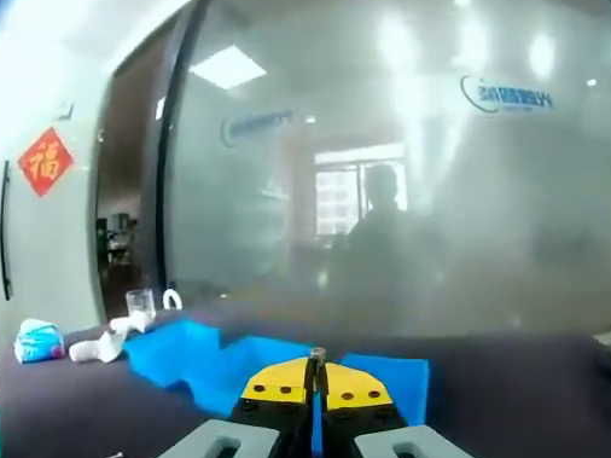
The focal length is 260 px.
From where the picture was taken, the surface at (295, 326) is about 59.1 centimeters away.
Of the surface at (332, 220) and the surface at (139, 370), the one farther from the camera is the surface at (332, 220).
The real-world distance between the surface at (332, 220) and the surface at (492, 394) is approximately 45.7 centimeters.
